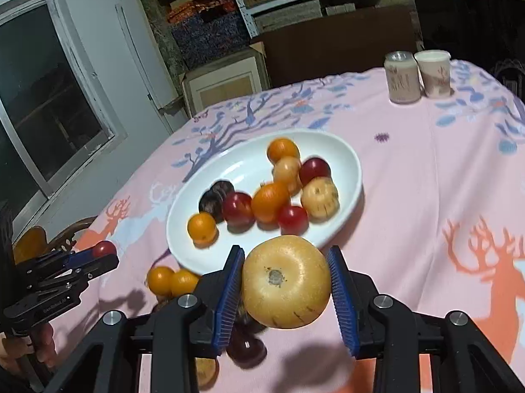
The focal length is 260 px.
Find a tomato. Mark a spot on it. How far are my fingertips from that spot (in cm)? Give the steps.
Where the fingertips would meet: pixel (289, 258), depth ≈ 12.9 cm
Tomato: pixel (293, 218), depth ≈ 26.1 cm
Ahead = object depth - fingertip depth = 26.1 - 12.9 = 13.2 cm
Right of the fingertips ≈ 0.5 cm
Down from the fingertips ≈ -0.5 cm
Straight-line distance = sqrt(ahead^2 + right^2 + down^2) = sqrt(13.2^2 + 0.5^2 + (-0.5)^2) = 13.2 cm
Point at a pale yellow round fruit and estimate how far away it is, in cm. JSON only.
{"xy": [286, 273], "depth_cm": 10.2}
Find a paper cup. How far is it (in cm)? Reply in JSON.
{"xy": [433, 62], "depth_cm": 37.3}
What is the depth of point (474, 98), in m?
0.369
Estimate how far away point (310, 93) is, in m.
0.599
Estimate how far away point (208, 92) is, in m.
1.535
